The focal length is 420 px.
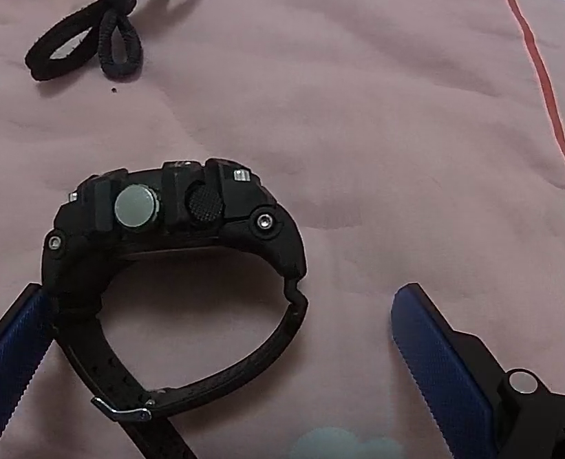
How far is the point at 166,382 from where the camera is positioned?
0.117 meters

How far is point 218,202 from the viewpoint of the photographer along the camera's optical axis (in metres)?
0.089

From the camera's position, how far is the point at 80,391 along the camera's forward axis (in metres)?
0.113

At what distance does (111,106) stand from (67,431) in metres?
0.110

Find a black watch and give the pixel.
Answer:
(177, 255)

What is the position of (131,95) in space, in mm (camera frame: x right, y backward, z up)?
(-52, -135, 46)

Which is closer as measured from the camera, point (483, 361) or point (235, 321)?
point (483, 361)

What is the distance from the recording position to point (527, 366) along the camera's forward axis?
0.125m

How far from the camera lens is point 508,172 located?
0.139 meters

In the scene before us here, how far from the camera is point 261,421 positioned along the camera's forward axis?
4.58 inches

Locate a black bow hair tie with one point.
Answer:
[111, 18]

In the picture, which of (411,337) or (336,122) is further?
(336,122)

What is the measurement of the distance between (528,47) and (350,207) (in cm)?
11.7

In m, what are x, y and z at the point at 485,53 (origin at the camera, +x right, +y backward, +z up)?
(0.086, -0.150, 0.069)

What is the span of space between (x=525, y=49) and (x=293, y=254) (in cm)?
14.6

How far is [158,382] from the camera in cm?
11.6

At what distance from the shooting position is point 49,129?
0.130 meters

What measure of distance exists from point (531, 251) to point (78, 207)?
0.145m
